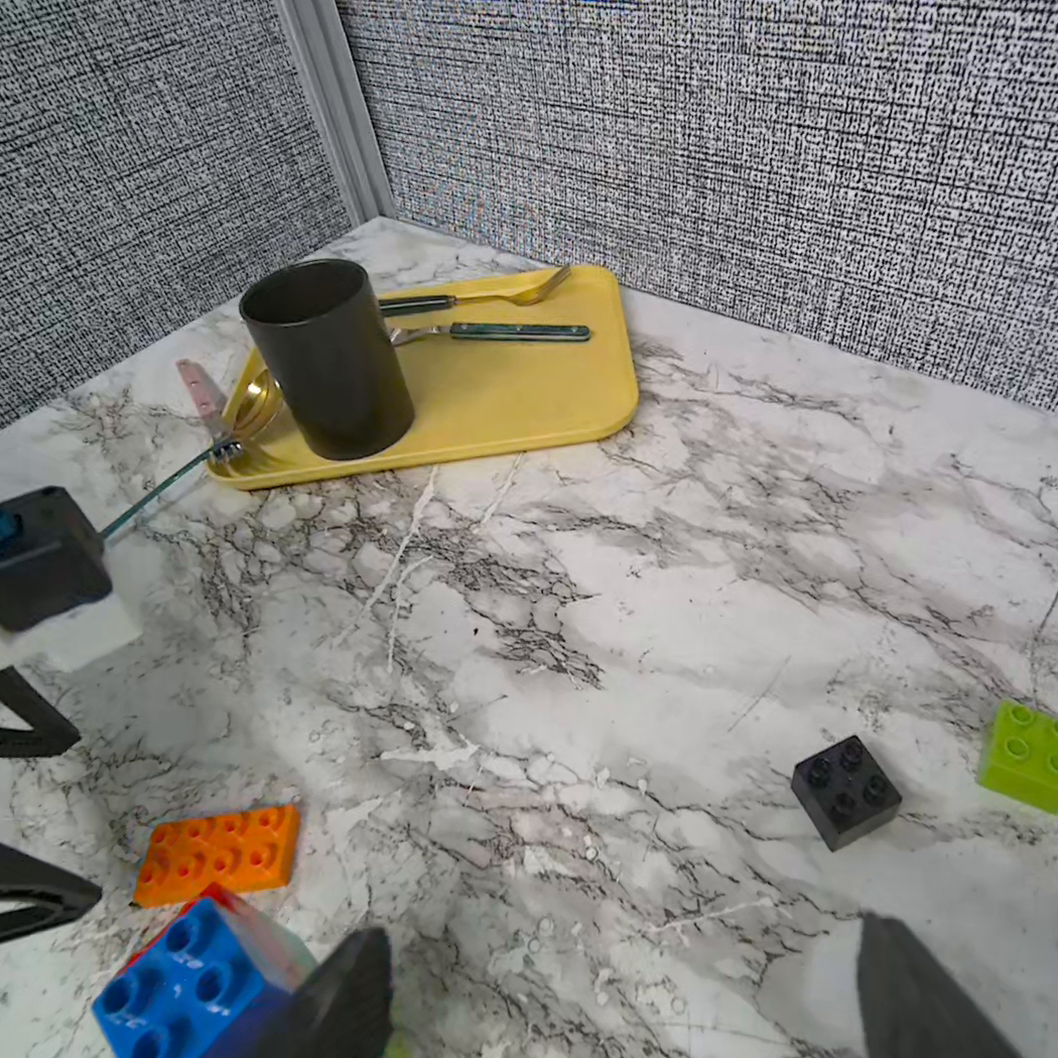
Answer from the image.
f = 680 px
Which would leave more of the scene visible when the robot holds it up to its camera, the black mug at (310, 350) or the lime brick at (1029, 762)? the lime brick
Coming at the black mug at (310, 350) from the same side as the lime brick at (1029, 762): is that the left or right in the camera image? right
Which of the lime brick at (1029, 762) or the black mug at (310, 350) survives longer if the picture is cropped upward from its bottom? the black mug
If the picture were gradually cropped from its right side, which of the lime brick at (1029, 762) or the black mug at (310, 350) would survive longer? the black mug
